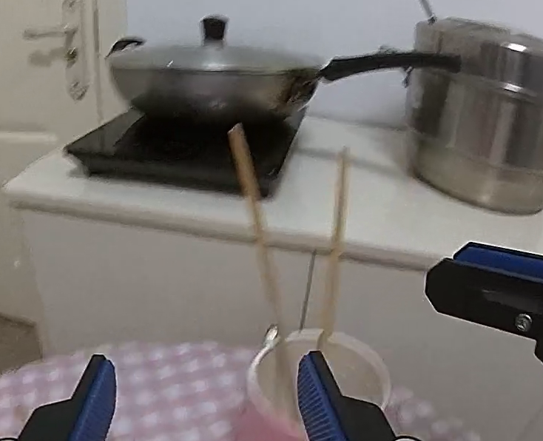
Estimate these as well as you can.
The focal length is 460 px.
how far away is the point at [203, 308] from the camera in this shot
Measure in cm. About 54.3 centimetres.
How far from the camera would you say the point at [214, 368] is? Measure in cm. Roughly 38.2 centimetres.
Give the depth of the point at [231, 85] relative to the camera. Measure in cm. Around 54.0 centimetres.
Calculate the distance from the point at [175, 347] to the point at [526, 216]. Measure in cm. Around 51.2 centimetres, point to point.
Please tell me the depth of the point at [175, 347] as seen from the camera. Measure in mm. The point at [175, 347] sits about 402 millimetres away.
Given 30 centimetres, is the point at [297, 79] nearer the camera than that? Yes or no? no
